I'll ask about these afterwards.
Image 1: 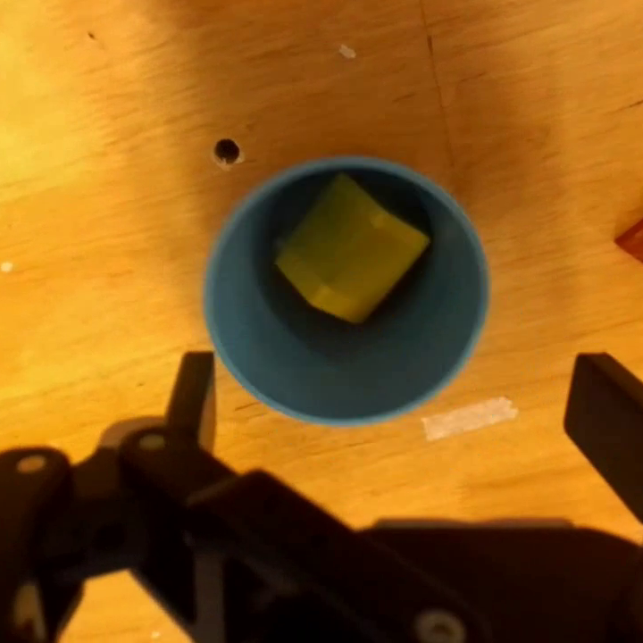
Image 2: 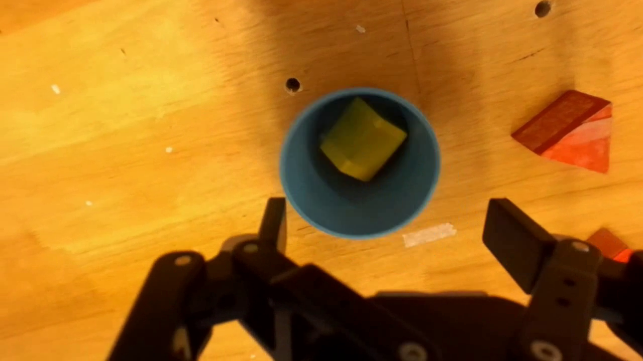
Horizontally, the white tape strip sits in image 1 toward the right.
